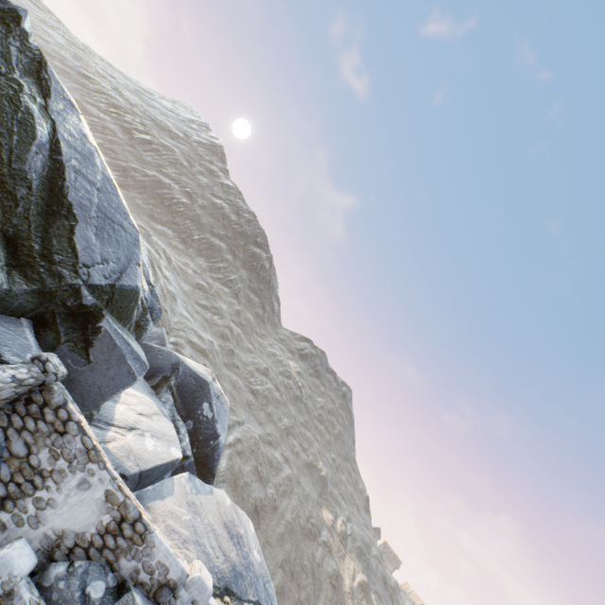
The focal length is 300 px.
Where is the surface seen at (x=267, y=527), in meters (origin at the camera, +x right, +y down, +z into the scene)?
(-3.86, 24.55, 32.94)

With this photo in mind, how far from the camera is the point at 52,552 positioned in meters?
6.58

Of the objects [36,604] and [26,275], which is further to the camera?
[26,275]

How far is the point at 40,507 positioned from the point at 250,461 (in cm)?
3368

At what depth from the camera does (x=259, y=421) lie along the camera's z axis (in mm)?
49500

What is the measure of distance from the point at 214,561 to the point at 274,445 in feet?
133

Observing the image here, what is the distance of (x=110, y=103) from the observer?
70.6m

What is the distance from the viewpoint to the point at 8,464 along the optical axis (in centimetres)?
660

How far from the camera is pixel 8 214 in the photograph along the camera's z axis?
8234mm

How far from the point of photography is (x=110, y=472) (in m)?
7.15

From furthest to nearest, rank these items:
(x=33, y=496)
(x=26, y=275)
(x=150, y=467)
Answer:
(x=150, y=467)
(x=26, y=275)
(x=33, y=496)

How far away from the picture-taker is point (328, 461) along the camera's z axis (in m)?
74.1

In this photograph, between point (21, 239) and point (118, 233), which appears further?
point (118, 233)

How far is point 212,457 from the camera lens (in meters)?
15.9

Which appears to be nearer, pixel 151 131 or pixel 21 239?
pixel 21 239

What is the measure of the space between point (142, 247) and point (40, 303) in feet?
16.3

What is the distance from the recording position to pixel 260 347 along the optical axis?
254 ft

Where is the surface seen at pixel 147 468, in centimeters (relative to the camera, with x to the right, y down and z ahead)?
(-497, 534, 973)

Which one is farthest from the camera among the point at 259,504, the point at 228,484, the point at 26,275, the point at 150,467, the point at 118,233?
the point at 259,504

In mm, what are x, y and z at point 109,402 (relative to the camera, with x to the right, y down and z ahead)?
(-7005, 3614, 10961)

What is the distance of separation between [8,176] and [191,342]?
106ft

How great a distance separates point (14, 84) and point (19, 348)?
7.54 metres

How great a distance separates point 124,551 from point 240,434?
34.0 meters
